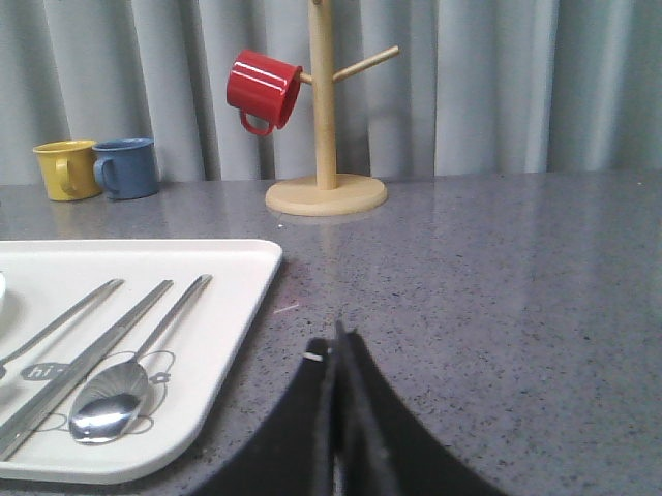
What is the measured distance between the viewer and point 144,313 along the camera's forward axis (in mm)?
367

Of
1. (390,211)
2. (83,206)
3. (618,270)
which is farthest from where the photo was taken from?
(83,206)

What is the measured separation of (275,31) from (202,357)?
49.0 cm

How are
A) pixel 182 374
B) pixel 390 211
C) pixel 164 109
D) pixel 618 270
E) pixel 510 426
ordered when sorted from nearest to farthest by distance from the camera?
pixel 510 426 → pixel 182 374 → pixel 618 270 → pixel 390 211 → pixel 164 109

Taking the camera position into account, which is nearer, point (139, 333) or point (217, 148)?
point (139, 333)

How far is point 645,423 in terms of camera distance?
245 mm

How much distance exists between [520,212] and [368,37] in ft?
0.96

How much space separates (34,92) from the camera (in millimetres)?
742

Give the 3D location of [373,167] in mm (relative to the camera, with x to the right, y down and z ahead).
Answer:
(65, -95, 712)

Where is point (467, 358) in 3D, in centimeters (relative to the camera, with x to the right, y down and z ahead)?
(8.2, 7.2, 30.1)

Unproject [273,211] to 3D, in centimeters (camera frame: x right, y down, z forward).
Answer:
(-6.3, -2.9, 58.9)

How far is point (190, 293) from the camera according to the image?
0.38 metres

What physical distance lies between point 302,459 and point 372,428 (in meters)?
0.01

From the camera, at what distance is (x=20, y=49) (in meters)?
0.72

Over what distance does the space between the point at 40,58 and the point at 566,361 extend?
0.77m

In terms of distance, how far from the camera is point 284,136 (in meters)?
0.71

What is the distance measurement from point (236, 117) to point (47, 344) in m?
0.45

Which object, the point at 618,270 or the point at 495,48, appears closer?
the point at 618,270

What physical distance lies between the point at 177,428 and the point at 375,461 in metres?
0.21

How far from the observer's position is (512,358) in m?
0.30

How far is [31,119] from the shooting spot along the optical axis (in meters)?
0.75

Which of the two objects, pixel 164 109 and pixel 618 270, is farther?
pixel 164 109

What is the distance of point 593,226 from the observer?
489mm
